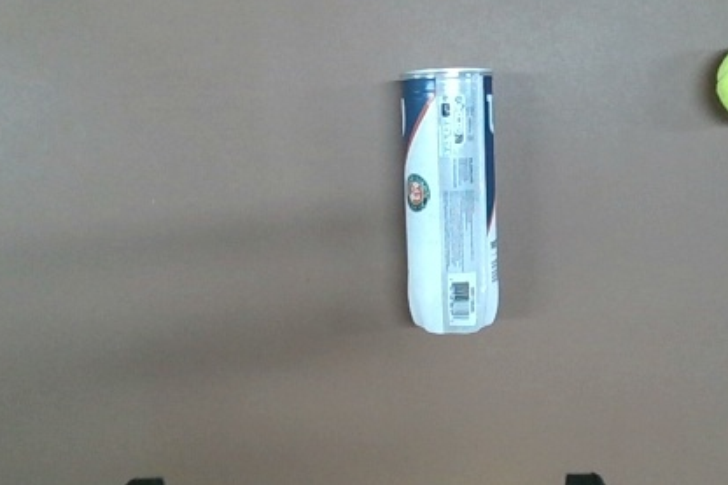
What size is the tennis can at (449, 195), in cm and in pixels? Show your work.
Real span ≈ 20.5 cm
Edge pixels: (446, 70), (454, 333)
Apparent span = sqrt((454 - 446)^2 + (333 - 70)^2) = 263 px
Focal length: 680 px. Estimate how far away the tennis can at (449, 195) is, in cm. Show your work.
Depth = focal length * real span / apparent span = 680 * 20.5 / 263 = 53.0 cm
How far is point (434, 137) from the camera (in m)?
0.521
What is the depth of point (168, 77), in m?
0.577
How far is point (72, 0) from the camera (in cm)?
56.7
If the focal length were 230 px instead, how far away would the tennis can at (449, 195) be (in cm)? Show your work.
Depth = focal length * real span / apparent span = 230 * 20.5 / 263 = 17.9 cm
